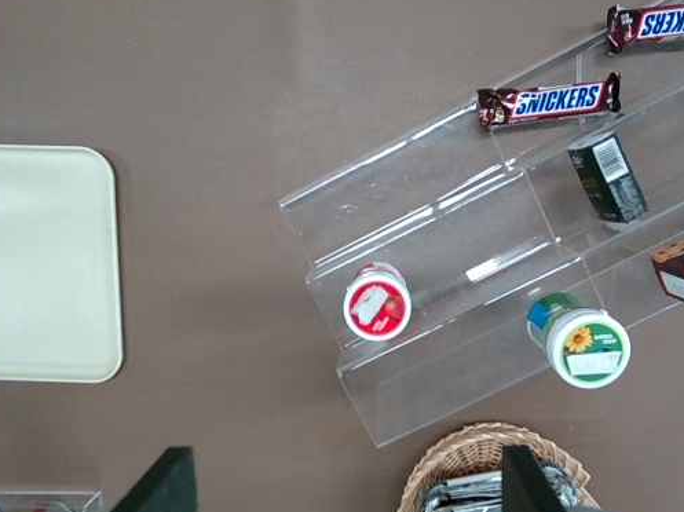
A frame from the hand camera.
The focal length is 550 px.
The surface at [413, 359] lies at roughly 570 mm from the camera.
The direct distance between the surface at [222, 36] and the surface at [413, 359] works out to 378 mm.
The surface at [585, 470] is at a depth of 567 mm.
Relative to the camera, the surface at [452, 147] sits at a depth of 540 mm.
